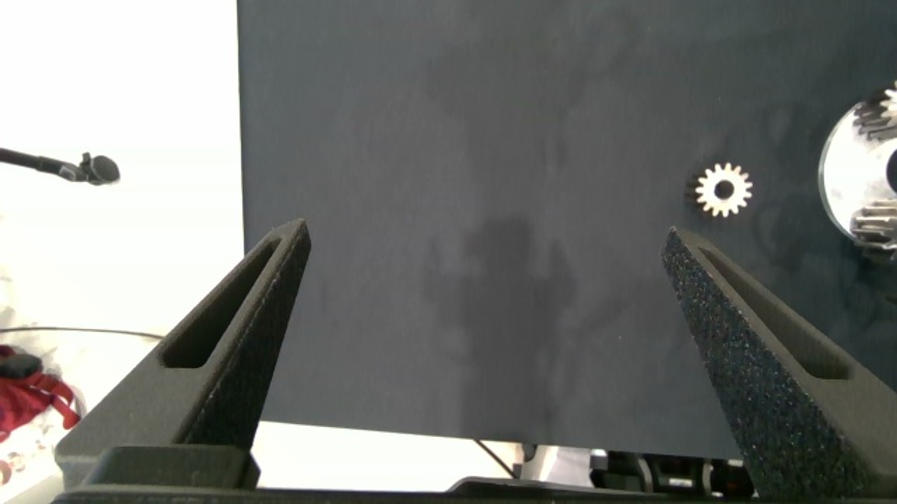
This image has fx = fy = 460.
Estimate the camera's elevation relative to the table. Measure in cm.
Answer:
41.3
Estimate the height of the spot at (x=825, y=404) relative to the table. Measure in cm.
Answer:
33.7
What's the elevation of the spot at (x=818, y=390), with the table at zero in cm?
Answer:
33.5
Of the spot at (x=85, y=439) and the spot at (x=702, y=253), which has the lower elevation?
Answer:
spot at (x=702, y=253)
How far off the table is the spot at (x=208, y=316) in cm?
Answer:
33.3
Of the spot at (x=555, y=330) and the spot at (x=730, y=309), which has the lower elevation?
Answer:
spot at (x=555, y=330)
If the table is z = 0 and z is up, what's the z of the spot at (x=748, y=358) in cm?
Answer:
32.1
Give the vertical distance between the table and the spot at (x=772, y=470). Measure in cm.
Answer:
32.9
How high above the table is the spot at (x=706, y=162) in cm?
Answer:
0.0
